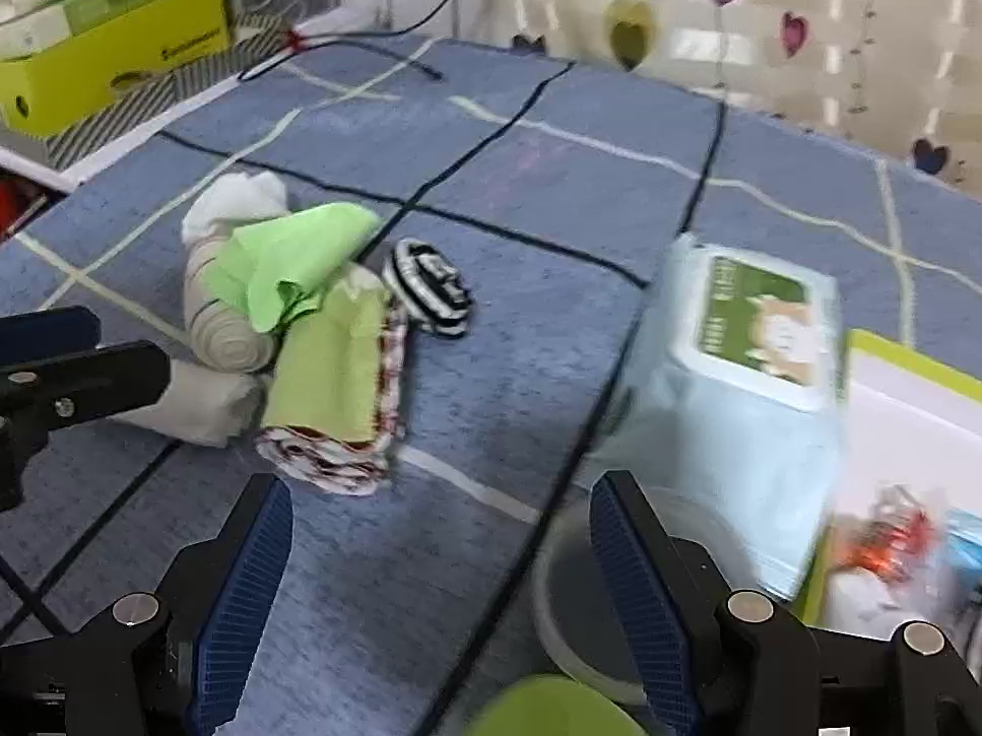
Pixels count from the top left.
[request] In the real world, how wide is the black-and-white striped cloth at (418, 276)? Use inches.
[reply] 1.3in
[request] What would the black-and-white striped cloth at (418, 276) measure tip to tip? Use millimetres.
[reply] 60mm
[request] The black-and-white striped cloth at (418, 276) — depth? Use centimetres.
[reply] 30.8cm
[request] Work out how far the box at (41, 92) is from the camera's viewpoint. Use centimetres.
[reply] 48.7cm
